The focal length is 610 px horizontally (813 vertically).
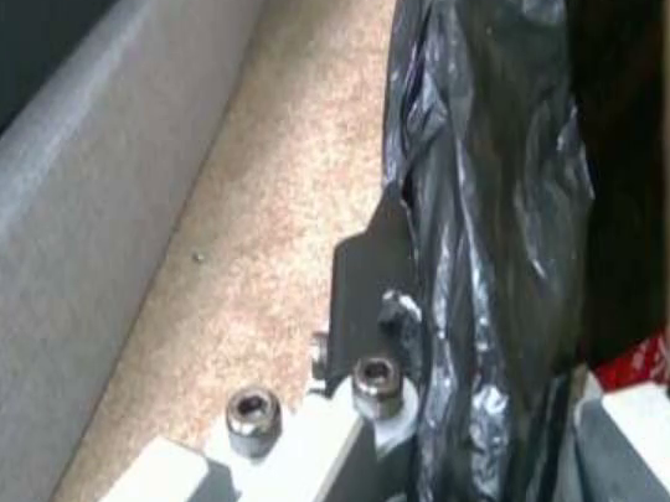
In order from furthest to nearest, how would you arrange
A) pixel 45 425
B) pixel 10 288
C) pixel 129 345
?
pixel 129 345 → pixel 45 425 → pixel 10 288

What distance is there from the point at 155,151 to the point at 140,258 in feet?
0.247

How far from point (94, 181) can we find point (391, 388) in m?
0.428

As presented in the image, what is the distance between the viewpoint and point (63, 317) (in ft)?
1.534

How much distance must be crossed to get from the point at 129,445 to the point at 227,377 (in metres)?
0.089

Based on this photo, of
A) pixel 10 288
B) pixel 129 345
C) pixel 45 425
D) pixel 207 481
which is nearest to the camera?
pixel 207 481

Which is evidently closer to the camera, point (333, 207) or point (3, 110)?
point (3, 110)

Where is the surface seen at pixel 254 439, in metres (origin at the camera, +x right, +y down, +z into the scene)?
(-0.013, 0.023, 0.097)

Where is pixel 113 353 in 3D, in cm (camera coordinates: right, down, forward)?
(-19.6, 6.9, 53.9)

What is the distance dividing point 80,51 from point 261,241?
20.8cm

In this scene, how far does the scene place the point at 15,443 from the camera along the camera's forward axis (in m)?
0.439

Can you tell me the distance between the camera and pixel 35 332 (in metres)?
0.440

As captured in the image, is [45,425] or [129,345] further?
[129,345]

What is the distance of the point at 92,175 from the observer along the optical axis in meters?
0.472

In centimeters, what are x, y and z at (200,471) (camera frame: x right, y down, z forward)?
(-1.9, 2.4, 8.7)

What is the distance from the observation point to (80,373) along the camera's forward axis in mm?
497

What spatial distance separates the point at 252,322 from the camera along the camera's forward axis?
0.538 metres

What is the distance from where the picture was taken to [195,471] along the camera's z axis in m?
0.087

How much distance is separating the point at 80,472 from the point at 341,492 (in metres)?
0.474

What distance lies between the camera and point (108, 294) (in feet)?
1.704

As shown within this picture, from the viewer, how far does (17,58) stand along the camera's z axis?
416 mm

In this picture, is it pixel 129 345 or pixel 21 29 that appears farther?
pixel 129 345

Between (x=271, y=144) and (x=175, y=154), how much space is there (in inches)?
4.43
